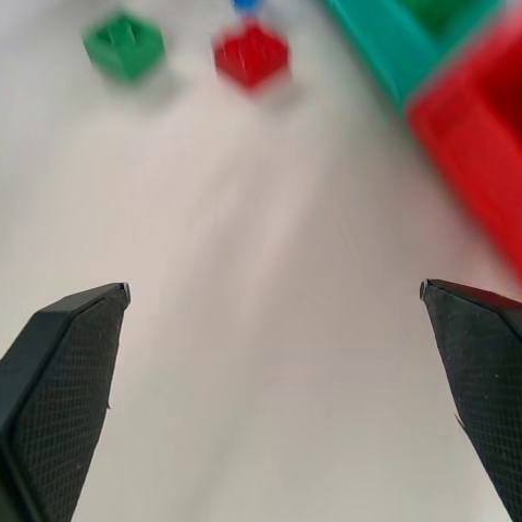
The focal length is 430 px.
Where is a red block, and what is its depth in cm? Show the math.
Location: (252, 54)
Opposite edges: (220, 72), (279, 37)
Apparent size = sqrt((279 - 220)**2 + (72 - 37)**2) = 69 px
Physical size ~ 3.9 cm
Depth = focal length * physical size / apparent size = 430 * 3.9 / 69 = 24.3 cm
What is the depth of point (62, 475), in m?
0.067
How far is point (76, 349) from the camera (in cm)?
7.3
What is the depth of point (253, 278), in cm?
19.8
